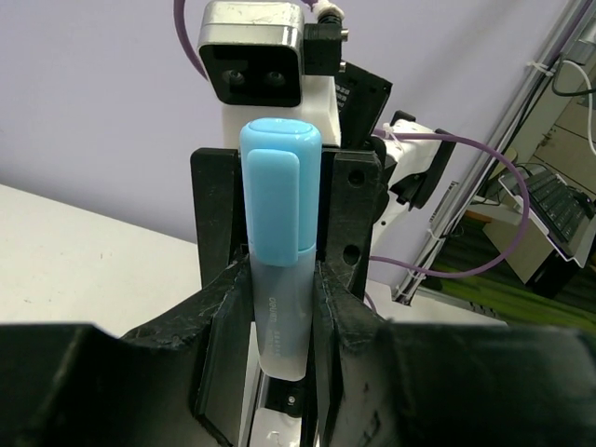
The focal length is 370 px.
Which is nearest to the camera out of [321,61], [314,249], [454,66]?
[314,249]

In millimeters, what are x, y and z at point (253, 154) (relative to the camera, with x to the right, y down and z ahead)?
(-12, -20, 100)

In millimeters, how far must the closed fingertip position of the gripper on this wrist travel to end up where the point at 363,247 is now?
39

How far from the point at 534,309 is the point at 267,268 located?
3382 mm

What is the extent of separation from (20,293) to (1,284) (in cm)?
3.5

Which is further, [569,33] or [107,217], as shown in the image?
[107,217]

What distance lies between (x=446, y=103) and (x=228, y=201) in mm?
618

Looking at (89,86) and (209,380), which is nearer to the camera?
(209,380)

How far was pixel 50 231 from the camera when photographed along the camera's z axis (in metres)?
0.694

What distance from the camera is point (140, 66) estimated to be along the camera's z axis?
671mm

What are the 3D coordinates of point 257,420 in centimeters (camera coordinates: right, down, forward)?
(-5.7, 27.1, 50.8)

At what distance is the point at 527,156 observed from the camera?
351.2 cm

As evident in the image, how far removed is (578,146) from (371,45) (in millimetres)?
3224

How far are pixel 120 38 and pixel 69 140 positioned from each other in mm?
244

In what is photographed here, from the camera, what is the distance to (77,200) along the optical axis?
0.819 m

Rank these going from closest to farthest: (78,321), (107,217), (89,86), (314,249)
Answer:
(314,249) < (78,321) < (89,86) < (107,217)

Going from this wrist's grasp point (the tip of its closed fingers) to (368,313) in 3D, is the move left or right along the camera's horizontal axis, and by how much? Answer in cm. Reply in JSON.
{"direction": "right", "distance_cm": 2.3}

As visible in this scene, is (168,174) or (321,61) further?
(168,174)

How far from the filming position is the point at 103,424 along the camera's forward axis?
4.0cm

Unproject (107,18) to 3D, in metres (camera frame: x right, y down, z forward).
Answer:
(-0.335, -0.367, 0.635)

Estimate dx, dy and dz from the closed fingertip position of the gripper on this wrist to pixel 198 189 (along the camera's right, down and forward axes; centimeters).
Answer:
(-3.9, -3.4, 1.6)

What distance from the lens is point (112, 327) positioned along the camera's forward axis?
563 millimetres

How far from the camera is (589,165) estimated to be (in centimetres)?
283.2

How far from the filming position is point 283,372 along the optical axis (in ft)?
0.475

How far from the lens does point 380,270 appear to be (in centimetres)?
87.0

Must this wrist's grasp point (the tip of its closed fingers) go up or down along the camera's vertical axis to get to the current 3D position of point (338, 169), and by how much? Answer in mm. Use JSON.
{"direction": "up", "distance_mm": 42}

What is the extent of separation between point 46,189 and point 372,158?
88.3cm
